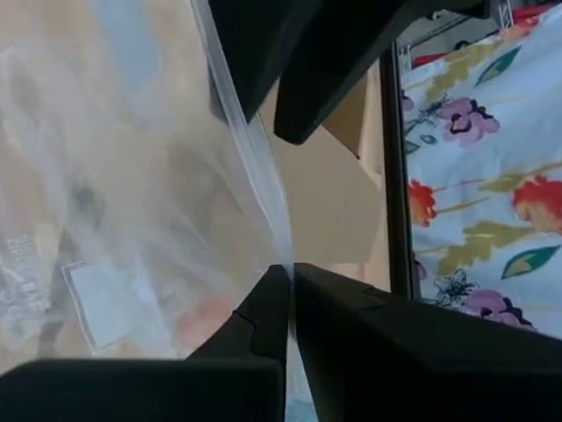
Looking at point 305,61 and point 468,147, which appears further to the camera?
point 468,147

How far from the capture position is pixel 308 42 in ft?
0.429

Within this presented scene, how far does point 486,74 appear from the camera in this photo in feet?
4.174

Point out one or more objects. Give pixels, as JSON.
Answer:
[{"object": "clear bag", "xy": [74, 223]}]

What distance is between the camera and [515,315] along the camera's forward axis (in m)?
1.044

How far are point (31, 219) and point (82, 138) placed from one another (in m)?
0.058

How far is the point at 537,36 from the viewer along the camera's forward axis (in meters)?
1.192

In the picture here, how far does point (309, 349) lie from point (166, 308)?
0.589 ft

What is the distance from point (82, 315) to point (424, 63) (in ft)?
5.097

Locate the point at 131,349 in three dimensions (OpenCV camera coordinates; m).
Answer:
(-0.090, 0.083, 0.220)

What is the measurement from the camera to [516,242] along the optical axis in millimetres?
1095

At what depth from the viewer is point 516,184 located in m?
1.134

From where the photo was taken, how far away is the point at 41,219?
0.197m

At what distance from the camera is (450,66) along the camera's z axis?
1.369 meters

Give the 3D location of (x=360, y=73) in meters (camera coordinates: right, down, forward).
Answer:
(0.026, -0.046, 0.129)

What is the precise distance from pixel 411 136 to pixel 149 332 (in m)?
1.328

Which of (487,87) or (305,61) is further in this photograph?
(487,87)

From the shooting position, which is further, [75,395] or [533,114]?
[533,114]
